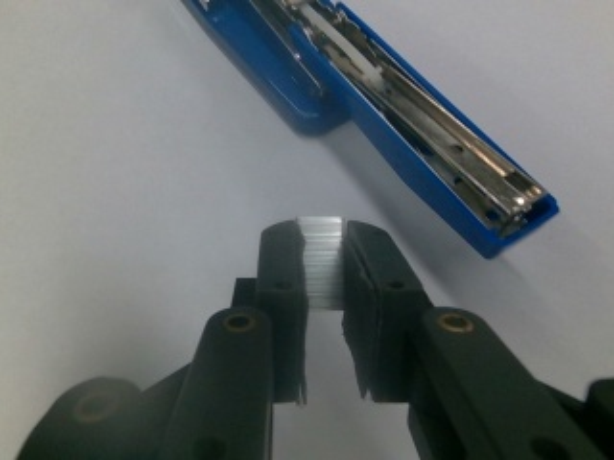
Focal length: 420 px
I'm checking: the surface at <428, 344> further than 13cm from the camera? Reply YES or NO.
NO

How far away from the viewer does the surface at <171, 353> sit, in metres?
0.142m

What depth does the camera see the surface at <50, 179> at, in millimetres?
173mm

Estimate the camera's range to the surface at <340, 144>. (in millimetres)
176mm

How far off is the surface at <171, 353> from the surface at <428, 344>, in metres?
0.103m

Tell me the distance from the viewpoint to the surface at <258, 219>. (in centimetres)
16.2cm

